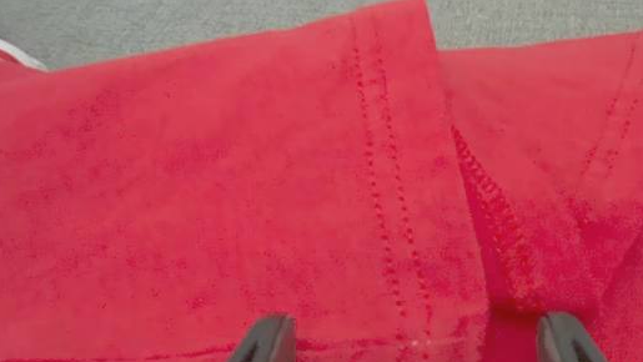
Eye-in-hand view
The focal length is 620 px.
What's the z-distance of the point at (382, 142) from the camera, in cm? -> 12.6
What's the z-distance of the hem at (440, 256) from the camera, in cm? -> 11.0
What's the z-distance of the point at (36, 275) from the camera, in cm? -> 13.2
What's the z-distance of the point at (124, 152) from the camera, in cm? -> 14.0
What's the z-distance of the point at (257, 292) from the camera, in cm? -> 11.8
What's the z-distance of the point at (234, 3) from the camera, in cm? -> 23.9
